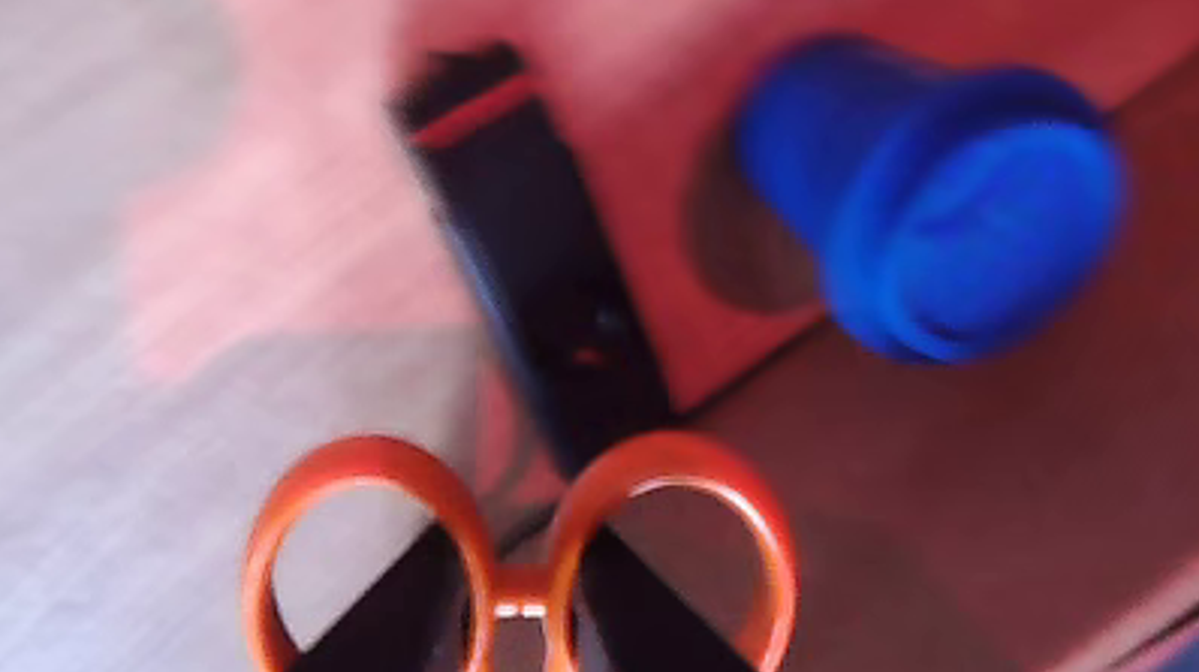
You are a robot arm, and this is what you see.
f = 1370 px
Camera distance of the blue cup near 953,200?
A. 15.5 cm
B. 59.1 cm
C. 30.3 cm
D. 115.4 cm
A
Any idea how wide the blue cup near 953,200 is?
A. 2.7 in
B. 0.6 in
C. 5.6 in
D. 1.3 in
D
